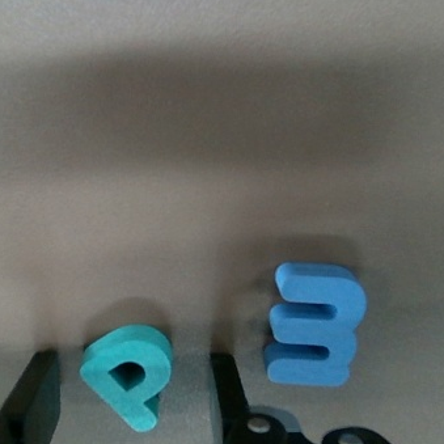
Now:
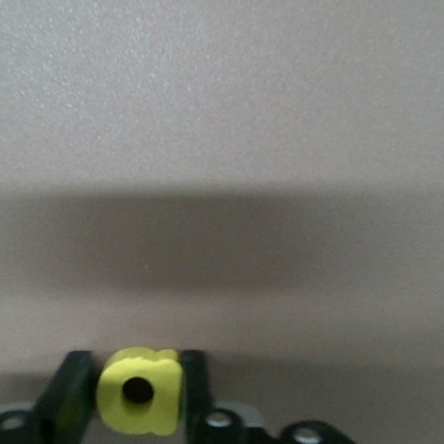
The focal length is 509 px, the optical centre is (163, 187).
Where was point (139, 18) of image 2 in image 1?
out of view
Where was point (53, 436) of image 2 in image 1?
on the gripper
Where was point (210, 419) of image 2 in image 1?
on the gripper
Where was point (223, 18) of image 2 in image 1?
out of view
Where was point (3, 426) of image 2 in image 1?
on the gripper
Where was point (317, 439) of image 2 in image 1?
on the gripper
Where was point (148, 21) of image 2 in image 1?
out of view
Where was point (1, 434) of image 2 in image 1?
on the gripper
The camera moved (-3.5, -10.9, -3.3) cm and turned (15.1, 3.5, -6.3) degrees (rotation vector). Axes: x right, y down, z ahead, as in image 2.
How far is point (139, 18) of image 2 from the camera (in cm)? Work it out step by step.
In image 1: out of view, so can't triangulate
Estimated depth ≈ 14.4 cm
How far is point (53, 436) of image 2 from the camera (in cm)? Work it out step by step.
In image 1: it moves with the camera, so can't triangulate
Estimated depth ≈ 12.1 cm
